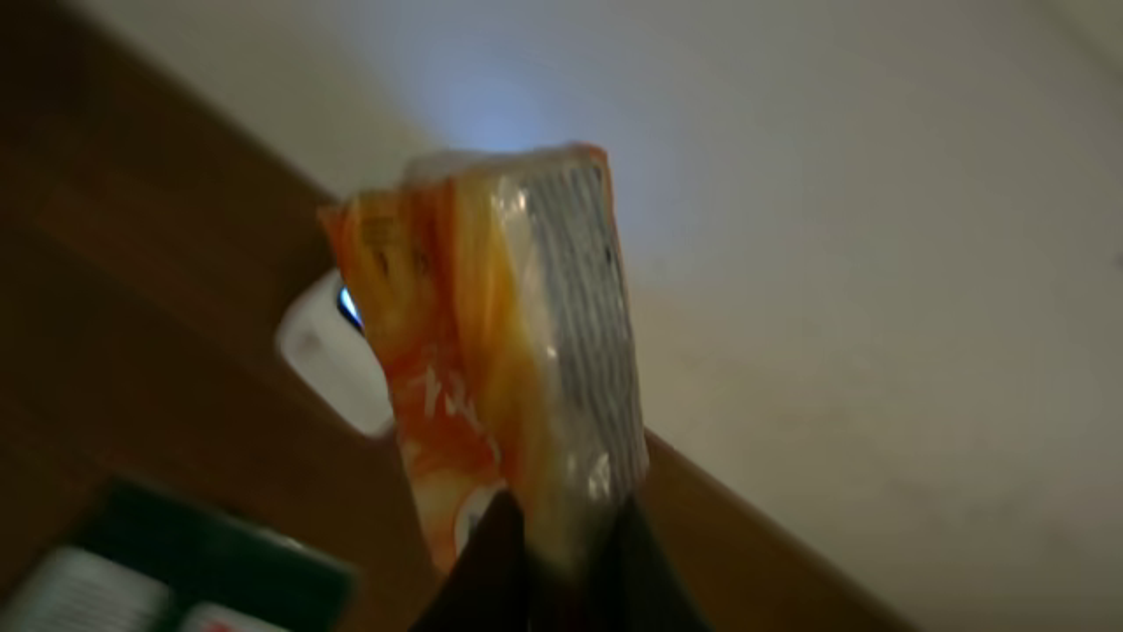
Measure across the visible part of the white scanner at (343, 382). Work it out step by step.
Real size ≈ 11.5 cm
Opposite edges: (300, 296), (370, 435)
Apparent size = √((370 - 300)² + (435 - 296)²) = 156 px
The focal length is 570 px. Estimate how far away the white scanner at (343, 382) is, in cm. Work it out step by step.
Distance from the camera = focal length × real size / apparent size = 570 × 11.5 / 156 = 42.0 cm
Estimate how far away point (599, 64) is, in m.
0.379
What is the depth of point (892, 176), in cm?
37.8
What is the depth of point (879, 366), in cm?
47.1
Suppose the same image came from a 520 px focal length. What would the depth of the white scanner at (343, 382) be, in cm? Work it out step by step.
Distance from the camera = focal length × real size / apparent size = 520 × 11.5 / 156 = 38.3 cm
